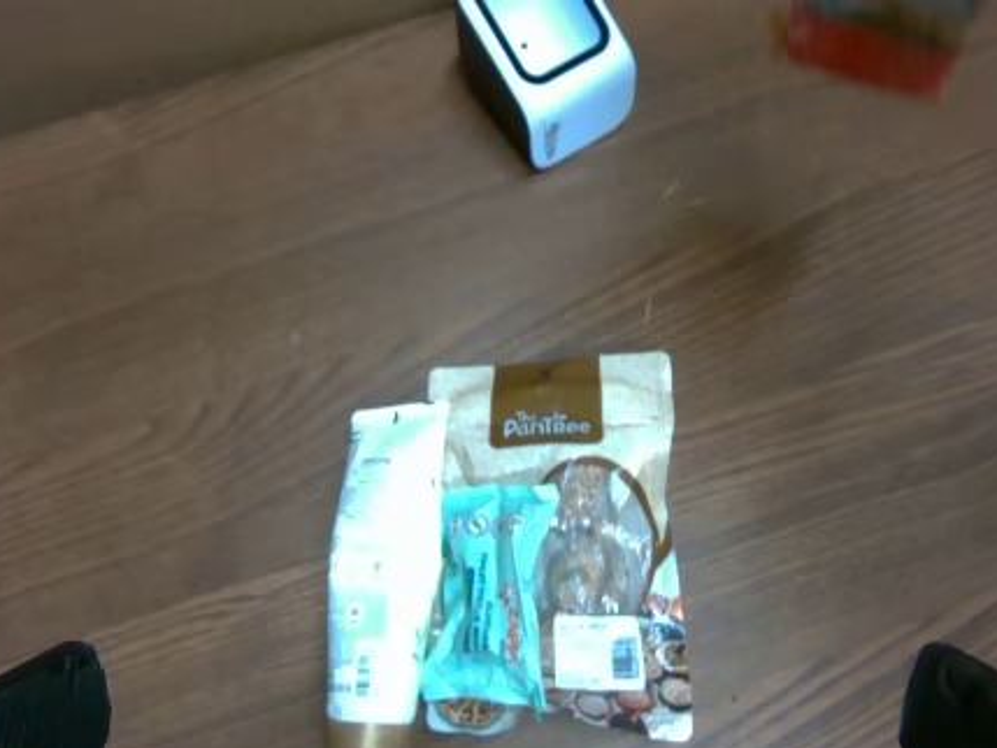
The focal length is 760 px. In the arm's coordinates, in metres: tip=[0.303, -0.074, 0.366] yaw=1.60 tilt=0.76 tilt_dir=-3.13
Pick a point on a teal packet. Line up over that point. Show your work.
Teal packet: at (482, 665)
Going straight down, the gripper lands at: (480, 665)
Offset right in the picture: about 0.000 m
Offset up in the picture: about 0.000 m
Picture right, in the arm's axes = (cos(yaw), sin(yaw)) = (cos(1.60), sin(1.60)) = (-0.029, 1.000)
Picture up, in the arm's axes = (-sin(yaw), cos(yaw)) = (-1.000, -0.029)
Move = offset right * picture right + offset up * picture up = 0.000 * (-0.029, 1.000) + 0.000 * (-1.000, -0.029) = (0.000, 0.000) m
New position = tip + move = (0.303, -0.074) + (0.000, 0.000) = (0.303, -0.074) m
Length of the move = sqrt(0.000^2 + 0.000^2) = 0.000 m
Already lined up (within 0.02 m)? 0.000 < 0.02, so yes
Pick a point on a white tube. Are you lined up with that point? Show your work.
White tube: at (384, 544)
Going straight down, the gripper lands at: (480, 665)
Offset right in the picture: about -0.058 m
Offset up in the picture: about 0.068 m
Picture right, in the arm's axes = (cos(yaw), sin(yaw)) = (cos(1.60), sin(1.60)) = (-0.029, 1.000)
Picture up, in the arm's axes = (-sin(yaw), cos(yaw)) = (-1.000, -0.029)
Move = offset right * picture right + offset up * picture up = -0.058 * (-0.029, 1.000) + 0.068 * (-1.000, -0.029) = (-0.066, -0.060) m
New position = tip + move = (0.303, -0.074) + (-0.066, -0.060) = (0.237, -0.134) m
Length of the move = sqrt((-0.066)^2 + (-0.060)^2) = 0.089 m
Lined up (within 0.02 m)? 0.089 >= 0.02, so no
